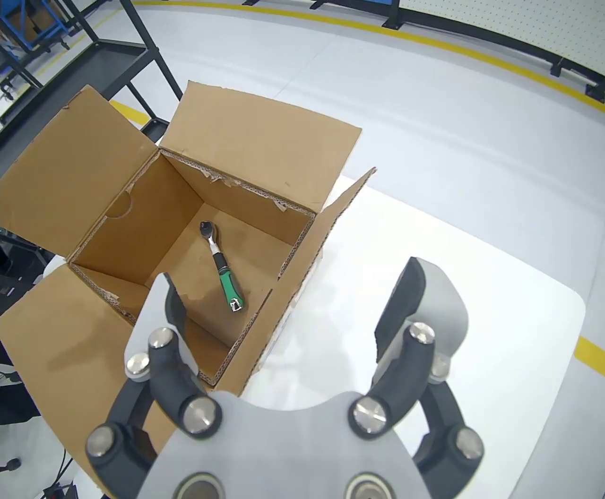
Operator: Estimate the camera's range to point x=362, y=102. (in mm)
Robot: That's 1464 mm.
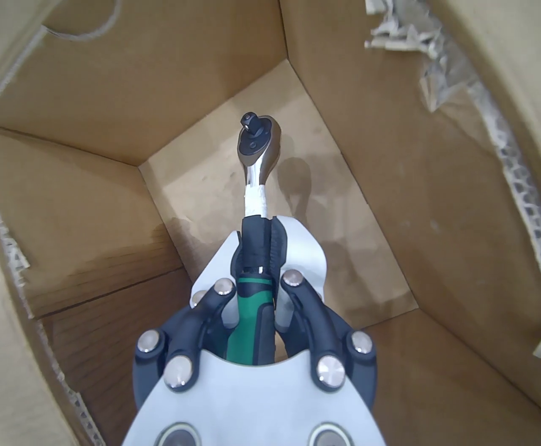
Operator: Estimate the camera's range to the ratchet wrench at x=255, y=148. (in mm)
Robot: That's 132 mm.
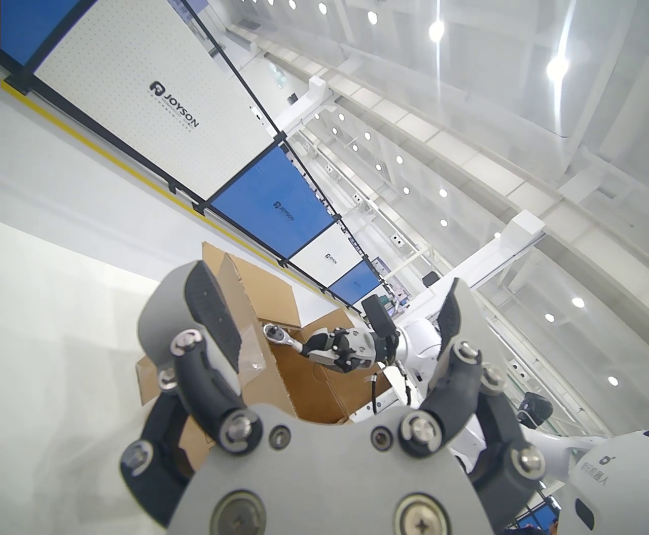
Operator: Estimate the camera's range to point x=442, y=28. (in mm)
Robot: That's 4110 mm.
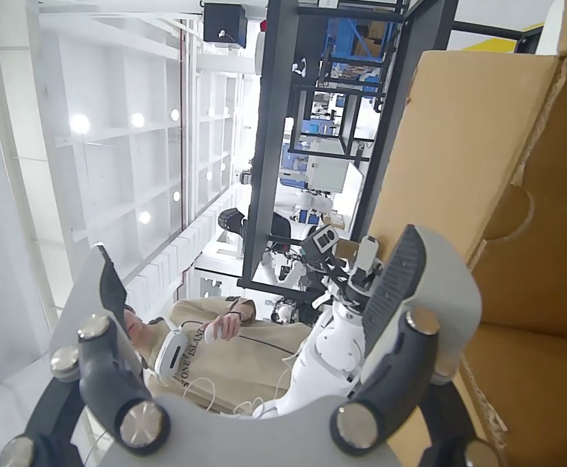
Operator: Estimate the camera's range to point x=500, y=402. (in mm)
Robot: That's 221 mm.
